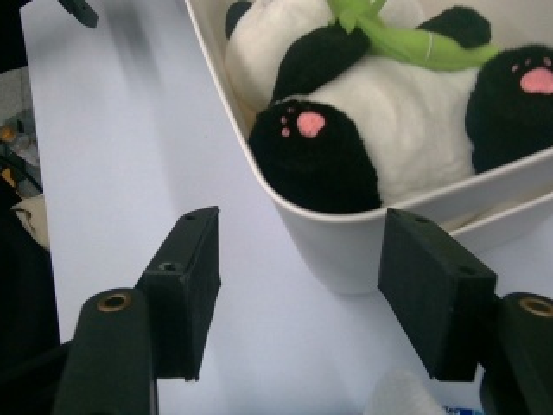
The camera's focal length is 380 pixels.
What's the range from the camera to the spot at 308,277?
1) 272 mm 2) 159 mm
1
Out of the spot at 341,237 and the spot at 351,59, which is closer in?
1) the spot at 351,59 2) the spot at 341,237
2
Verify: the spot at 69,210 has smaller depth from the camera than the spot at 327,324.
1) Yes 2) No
2
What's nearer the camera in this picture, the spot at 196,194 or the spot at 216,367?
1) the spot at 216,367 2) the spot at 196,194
1
